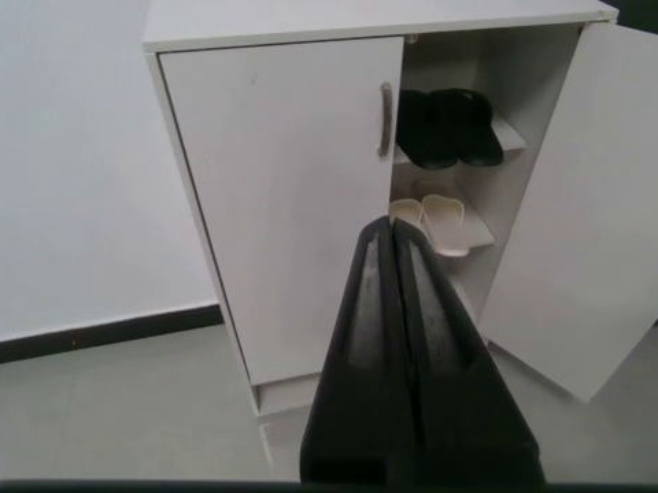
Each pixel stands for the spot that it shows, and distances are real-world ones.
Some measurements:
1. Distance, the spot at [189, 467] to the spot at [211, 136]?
778 mm
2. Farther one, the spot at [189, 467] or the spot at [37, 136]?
The spot at [189, 467]
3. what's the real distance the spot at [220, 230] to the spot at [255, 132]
159 mm
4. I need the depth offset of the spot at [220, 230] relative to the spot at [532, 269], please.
-193 mm
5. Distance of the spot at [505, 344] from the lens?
980 mm
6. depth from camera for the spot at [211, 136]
538 mm
